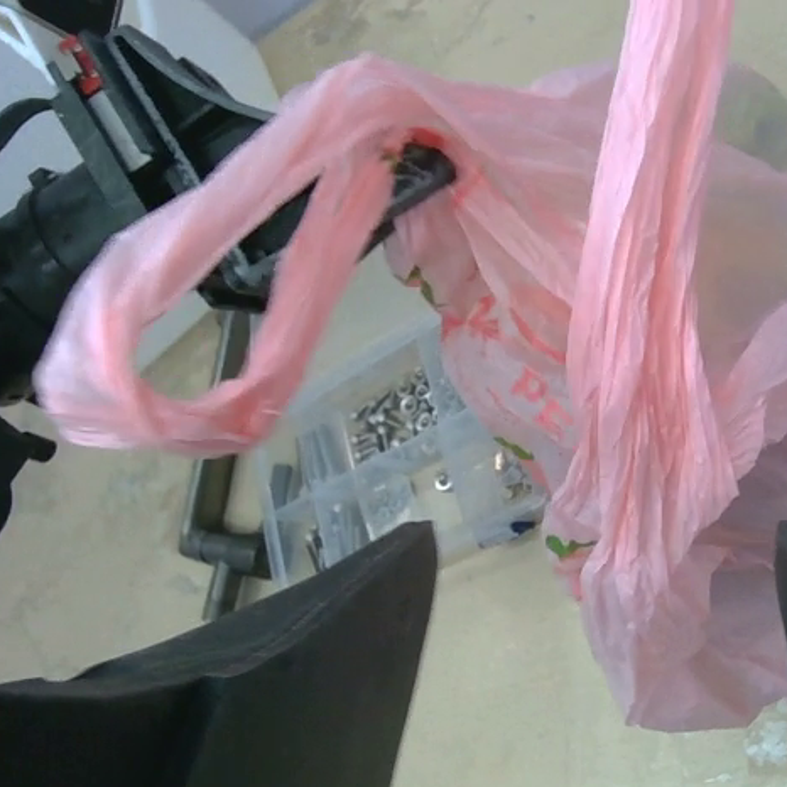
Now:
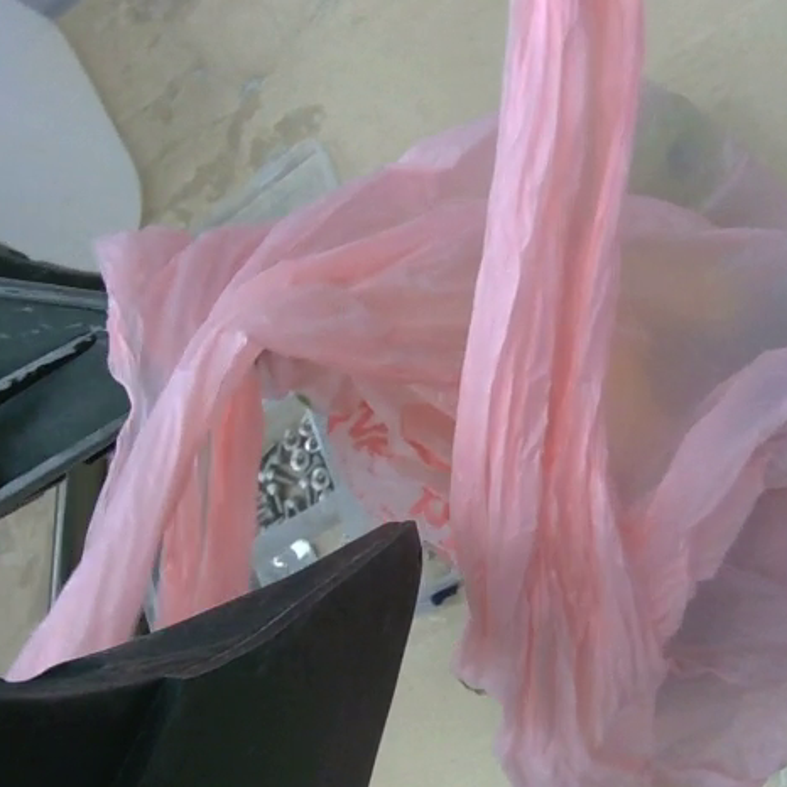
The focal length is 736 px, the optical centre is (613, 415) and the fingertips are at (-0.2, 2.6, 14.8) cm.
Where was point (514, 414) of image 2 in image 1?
[630, 263]
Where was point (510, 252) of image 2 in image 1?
[636, 129]
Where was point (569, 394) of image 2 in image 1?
[669, 259]
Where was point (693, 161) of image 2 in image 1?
[778, 135]
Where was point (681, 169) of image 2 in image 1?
[767, 141]
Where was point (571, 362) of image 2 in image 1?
[671, 233]
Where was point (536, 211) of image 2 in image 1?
[659, 98]
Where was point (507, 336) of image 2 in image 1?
[631, 194]
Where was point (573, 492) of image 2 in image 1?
[670, 336]
